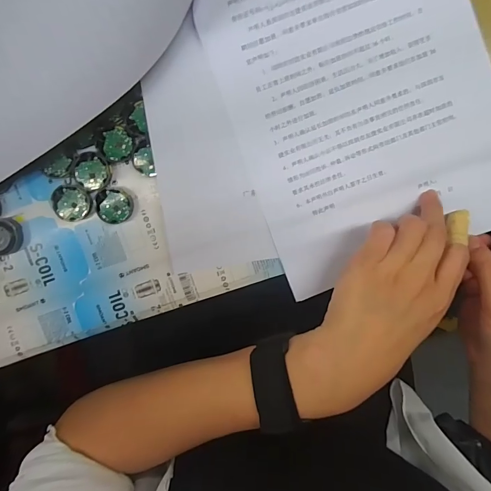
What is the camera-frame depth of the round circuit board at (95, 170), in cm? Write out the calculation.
Edge pixels: (78, 160), (107, 184)
Physical size parallel to the image plane ≈ 3.1 cm
Size in the image = √((107 - 78)² + (184 - 160)²) = 38 px
Focal length ≈ 350 px
Distance = focal length × physical size / size in the image = 350 × 3.1 / 38 = 28.6 cm
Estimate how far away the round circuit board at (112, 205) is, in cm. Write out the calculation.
Edge pixels: (96, 205), (134, 205)
Physical size parallel to the image plane ≈ 3.2 cm
Size in the image = 134 - 96 = 38 px
Distance = focal length × physical size / size in the image = 350 × 3.2 / 38 = 29.5 cm
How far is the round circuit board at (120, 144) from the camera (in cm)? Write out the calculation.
Edge pixels: (118, 126), (118, 162)
Physical size parallel to the image plane ≈ 2.9 cm
Size in the image = 162 - 126 = 36 px
Distance = focal length × physical size / size in the image = 350 × 2.9 / 36 = 28.2 cm
